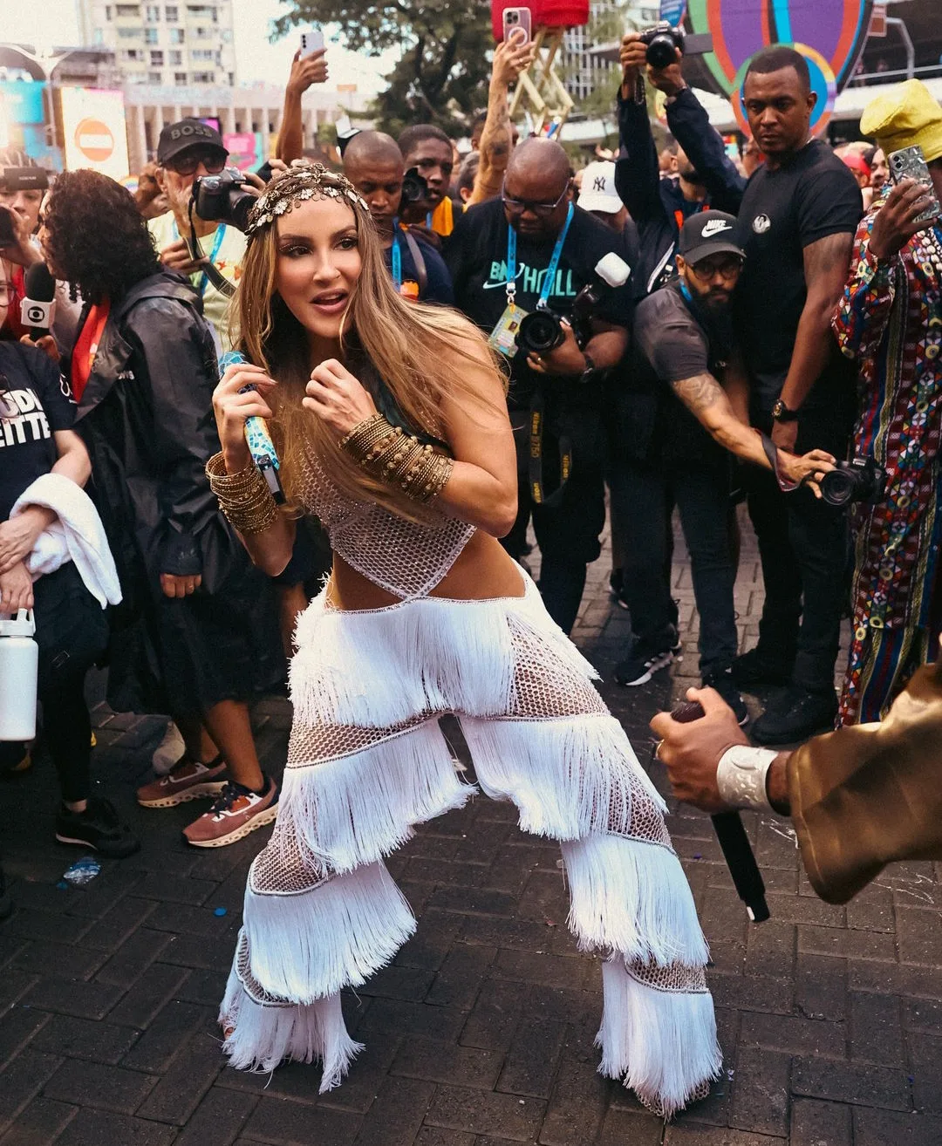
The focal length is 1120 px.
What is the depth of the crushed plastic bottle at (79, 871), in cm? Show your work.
Edge pixels: (68, 884), (96, 861)
Real size ≈ 12.0 cm
Size in the image = sqrt((96 - 68)^2 + (884 - 861)^2) = 36 px
Depth = focal length * real size / size in the image = 1120 * 12.0 / 36 = 373.3 cm
